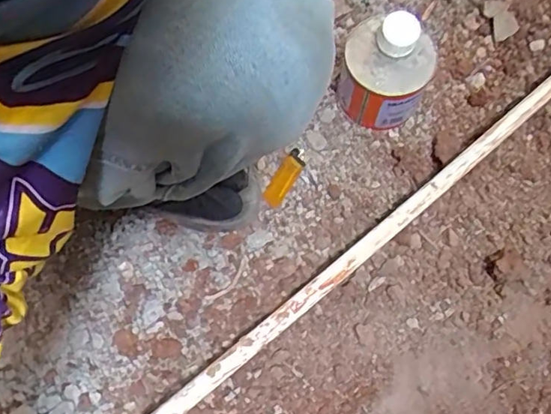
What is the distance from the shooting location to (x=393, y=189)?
618 mm

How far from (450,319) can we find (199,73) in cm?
42.7

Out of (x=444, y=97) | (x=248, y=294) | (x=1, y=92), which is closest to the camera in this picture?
(x=1, y=92)

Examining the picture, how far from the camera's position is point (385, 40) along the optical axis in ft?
1.882

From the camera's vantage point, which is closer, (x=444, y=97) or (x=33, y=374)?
(x=33, y=374)

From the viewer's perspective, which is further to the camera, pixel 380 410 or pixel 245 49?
pixel 380 410

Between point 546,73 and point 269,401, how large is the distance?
0.481 metres

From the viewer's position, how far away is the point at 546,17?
647mm

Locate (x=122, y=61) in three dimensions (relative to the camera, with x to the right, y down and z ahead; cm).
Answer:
(-6.1, -5.8, 21.7)

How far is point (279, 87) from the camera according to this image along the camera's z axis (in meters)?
0.234

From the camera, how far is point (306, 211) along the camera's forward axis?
2.025 ft

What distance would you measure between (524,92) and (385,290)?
0.292 m

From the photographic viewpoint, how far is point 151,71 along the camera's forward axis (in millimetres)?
215

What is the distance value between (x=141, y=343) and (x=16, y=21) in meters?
0.439

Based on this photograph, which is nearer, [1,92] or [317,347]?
[1,92]

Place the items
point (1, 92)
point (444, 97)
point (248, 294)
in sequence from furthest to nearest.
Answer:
point (444, 97) → point (248, 294) → point (1, 92)

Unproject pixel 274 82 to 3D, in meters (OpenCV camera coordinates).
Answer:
(-0.001, -0.052, 0.231)

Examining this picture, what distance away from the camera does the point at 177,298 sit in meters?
0.584

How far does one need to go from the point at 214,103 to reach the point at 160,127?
0.087ft

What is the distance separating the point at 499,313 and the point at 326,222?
0.202 m

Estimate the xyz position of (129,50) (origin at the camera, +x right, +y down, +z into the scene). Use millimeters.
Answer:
(-58, -62, 215)

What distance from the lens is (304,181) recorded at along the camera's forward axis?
628 millimetres

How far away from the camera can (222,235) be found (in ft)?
1.997
